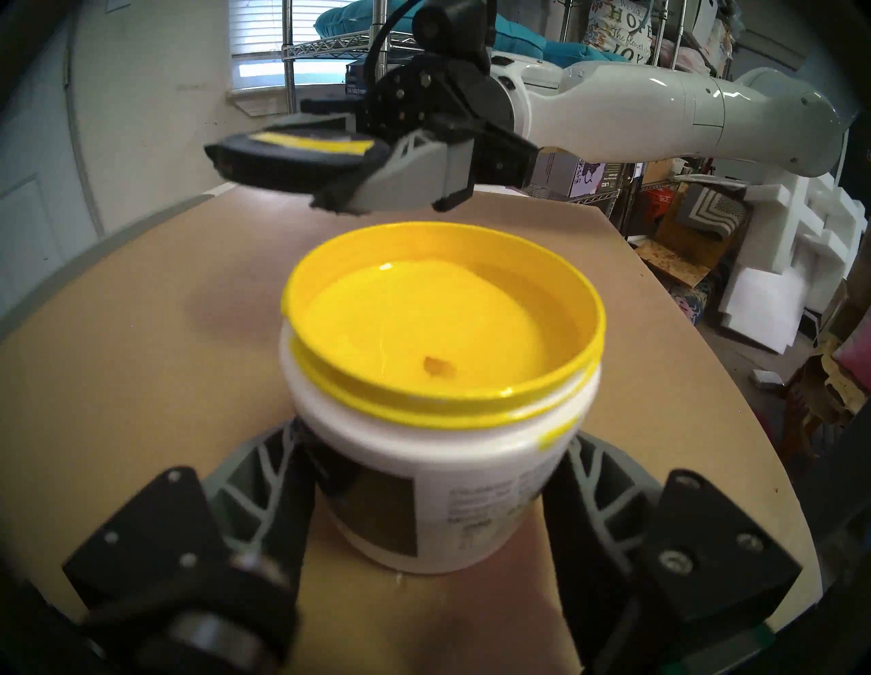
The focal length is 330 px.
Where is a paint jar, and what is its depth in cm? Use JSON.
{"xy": [418, 446], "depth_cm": 5.9}
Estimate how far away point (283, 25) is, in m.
0.628
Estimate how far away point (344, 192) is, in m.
0.111
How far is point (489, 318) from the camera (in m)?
0.096
